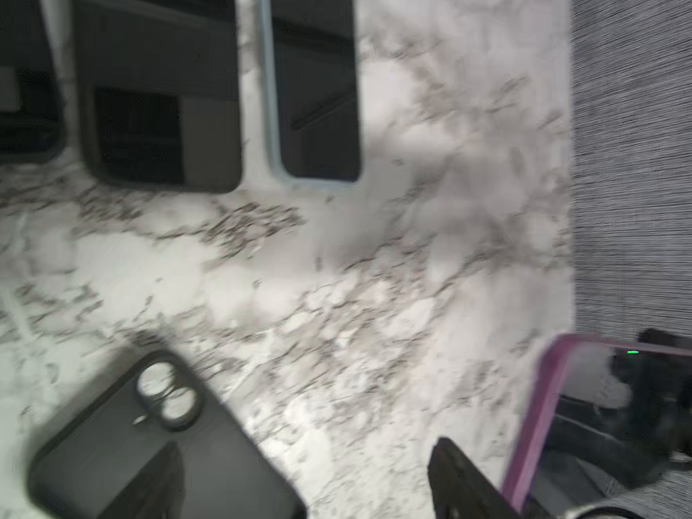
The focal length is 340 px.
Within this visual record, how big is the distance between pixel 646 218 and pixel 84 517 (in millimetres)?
758

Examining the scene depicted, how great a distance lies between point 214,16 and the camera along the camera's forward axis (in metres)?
0.167

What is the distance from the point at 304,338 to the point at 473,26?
34.6 centimetres

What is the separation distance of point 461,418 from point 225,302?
0.948ft

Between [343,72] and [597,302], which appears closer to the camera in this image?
[343,72]

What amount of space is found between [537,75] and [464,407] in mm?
411

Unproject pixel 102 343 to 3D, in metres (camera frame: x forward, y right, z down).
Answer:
(0.140, -0.110, 0.035)

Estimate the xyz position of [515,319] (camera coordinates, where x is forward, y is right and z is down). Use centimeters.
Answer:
(45.5, 20.7, 7.1)

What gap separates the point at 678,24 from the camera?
55.2 cm

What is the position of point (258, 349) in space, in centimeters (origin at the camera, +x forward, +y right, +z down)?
(19.7, -5.2, 5.1)

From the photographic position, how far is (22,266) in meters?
0.121

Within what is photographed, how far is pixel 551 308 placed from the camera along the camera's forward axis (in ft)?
1.777

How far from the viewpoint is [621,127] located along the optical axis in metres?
0.606

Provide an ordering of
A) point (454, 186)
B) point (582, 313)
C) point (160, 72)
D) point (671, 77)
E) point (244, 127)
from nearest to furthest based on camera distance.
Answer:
point (160, 72) < point (244, 127) < point (454, 186) < point (671, 77) < point (582, 313)

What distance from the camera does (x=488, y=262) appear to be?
1.315 ft

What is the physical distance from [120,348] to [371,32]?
0.261 metres

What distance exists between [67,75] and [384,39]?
22.3 centimetres

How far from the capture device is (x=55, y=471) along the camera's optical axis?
0.419 feet

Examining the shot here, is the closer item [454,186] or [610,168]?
[454,186]

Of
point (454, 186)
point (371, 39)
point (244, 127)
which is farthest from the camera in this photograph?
point (454, 186)

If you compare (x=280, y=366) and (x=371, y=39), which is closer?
(x=280, y=366)

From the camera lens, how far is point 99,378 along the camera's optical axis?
0.140m

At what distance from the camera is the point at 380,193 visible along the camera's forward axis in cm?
27.3
